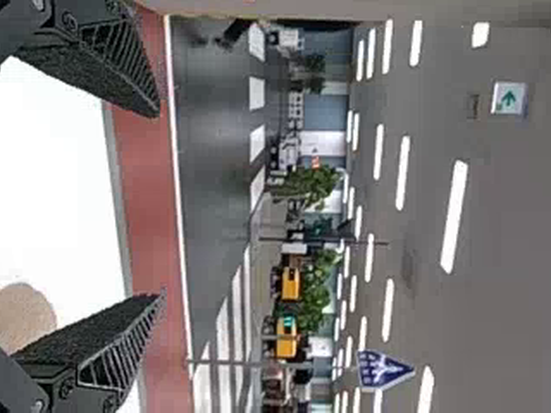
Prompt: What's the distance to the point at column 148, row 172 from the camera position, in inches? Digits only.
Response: 101.8

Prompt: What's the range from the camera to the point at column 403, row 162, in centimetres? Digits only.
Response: 630.9

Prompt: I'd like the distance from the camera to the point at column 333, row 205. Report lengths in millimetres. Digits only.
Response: 13114

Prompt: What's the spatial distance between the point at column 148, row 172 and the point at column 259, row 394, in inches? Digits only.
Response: 275.1

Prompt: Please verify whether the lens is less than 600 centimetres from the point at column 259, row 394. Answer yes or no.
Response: no

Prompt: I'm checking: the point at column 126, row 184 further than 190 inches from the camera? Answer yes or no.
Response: no

